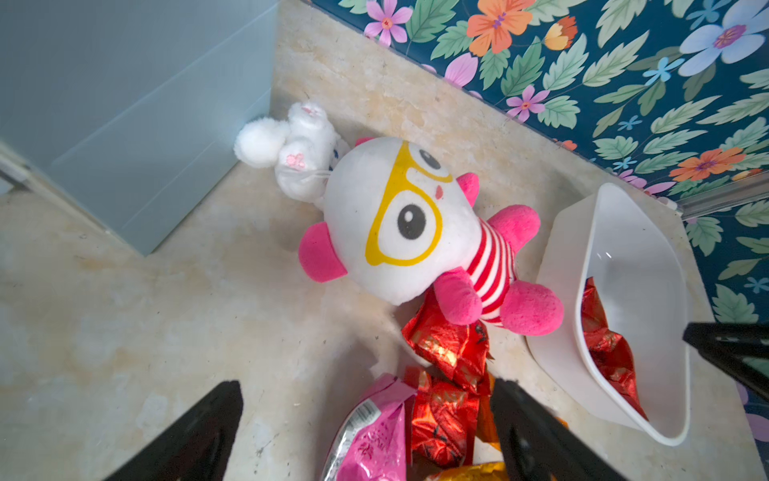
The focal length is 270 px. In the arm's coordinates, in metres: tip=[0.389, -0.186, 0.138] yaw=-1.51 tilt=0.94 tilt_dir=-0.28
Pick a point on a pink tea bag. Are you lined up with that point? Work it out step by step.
Pink tea bag: pixel (367, 453)
Spot straight below the gripper: (306, 377)
Offset right in the image ≈ 0.036 m
Offset up in the image ≈ -0.040 m
Image right, in the arm's axes = (cos(yaw), sin(yaw)) = (cos(-1.51), sin(-1.51)) = (0.061, -0.998)
Image up, in the arm's axes = (-sin(yaw), cos(yaw)) = (0.998, 0.061)
Move = offset right × image right + offset up × image up = 0.036 × (0.061, -0.998) + (-0.040) × (0.998, 0.061) = (-0.038, -0.038) m
Goal = tip + move = (0.389, -0.186) + (-0.038, -0.038) = (0.351, -0.224) m
Distance to move = √((-0.038)² + (-0.038)²) = 0.054 m
Lined up (within 0.02 m)? 0.054 ≥ 0.02, so no
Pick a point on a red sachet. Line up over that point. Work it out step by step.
Red sachet: pixel (607, 344)
Spot straight below the gripper: (306, 377)
Offset right in the image ≈ 0.308 m
Offset up in the image ≈ 0.022 m
Image right, in the arm's axes = (cos(yaw), sin(yaw)) = (cos(-1.51), sin(-1.51)) = (0.061, -0.998)
Image up, in the arm's axes = (-sin(yaw), cos(yaw)) = (0.998, 0.061)
Move = offset right × image right + offset up × image up = 0.308 × (0.061, -0.998) + 0.022 × (0.998, 0.061) = (0.041, -0.306) m
Goal = tip + move = (0.389, -0.186) + (0.041, -0.306) = (0.430, -0.492) m
Distance to move = √(0.041² + (-0.306)²) = 0.309 m
Already lined up (within 0.02 m)? 0.309 ≥ 0.02, so no
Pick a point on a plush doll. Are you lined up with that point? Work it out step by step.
Plush doll: pixel (401, 234)
Spot straight below the gripper: (306, 377)
Offset right in the image ≈ 0.037 m
Offset up in the image ≈ 0.079 m
Image right, in the arm's axes = (cos(yaw), sin(yaw)) = (cos(-1.51), sin(-1.51)) = (0.061, -0.998)
Image up, in the arm's axes = (-sin(yaw), cos(yaw)) = (0.998, 0.061)
Move = offset right × image right + offset up × image up = 0.037 × (0.061, -0.998) + 0.079 × (0.998, 0.061) = (0.081, -0.032) m
Goal = tip + move = (0.389, -0.186) + (0.081, -0.032) = (0.470, -0.218) m
Distance to move = √(0.081² + (-0.032)²) = 0.087 m
Lined up (within 0.02 m)? 0.087 ≥ 0.02, so no
